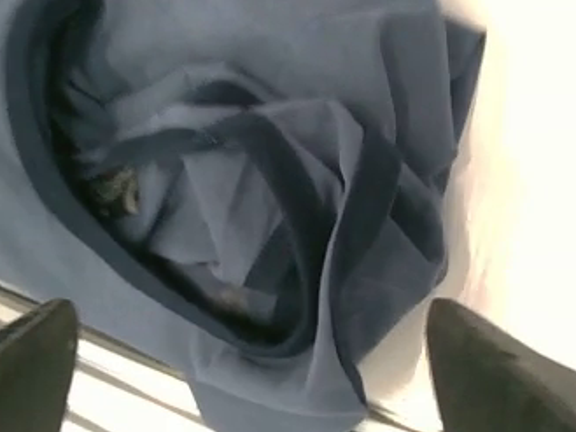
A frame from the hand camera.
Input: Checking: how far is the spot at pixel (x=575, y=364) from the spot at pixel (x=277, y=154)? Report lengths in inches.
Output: 6.2
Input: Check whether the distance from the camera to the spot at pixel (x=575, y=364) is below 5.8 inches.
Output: No.
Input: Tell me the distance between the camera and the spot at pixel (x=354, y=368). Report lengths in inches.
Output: 10.7
